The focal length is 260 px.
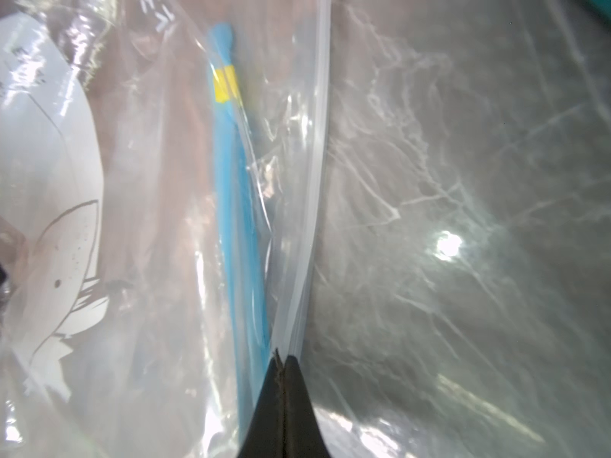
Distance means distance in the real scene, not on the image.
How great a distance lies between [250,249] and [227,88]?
0.065 metres

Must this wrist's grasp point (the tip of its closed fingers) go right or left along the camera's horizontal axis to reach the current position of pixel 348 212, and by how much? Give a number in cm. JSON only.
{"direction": "right", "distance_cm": 2.4}

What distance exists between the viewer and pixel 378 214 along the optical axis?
100 mm

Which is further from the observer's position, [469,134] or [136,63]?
[136,63]

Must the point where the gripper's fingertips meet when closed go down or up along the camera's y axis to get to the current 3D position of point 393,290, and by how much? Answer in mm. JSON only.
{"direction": "up", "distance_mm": 28}

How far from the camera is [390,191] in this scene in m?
0.099

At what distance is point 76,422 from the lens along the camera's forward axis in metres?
0.123

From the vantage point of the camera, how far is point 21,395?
0.129m

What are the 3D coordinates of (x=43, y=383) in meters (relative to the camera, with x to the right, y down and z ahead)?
(-0.139, 0.077, 0.126)

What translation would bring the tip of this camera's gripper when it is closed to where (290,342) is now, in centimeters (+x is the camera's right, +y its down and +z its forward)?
(0.1, -0.5, 1.1)

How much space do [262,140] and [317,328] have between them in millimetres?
76

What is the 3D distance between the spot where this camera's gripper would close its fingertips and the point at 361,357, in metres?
0.030

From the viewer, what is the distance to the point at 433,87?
9.6 centimetres

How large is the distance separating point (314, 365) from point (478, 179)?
8.9cm

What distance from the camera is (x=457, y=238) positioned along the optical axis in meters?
0.095

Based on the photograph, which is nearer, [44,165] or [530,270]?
[530,270]

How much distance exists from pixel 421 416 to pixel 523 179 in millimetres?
84

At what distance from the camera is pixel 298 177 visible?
4.13 inches

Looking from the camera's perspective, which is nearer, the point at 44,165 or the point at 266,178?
the point at 266,178

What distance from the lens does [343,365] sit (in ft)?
0.341

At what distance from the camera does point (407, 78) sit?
3.82 inches

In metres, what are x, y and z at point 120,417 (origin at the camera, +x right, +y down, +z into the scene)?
(-0.090, 0.085, 0.118)

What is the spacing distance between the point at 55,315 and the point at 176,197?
9.3 centimetres

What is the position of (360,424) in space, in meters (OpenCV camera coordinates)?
(0.020, 0.070, 0.103)
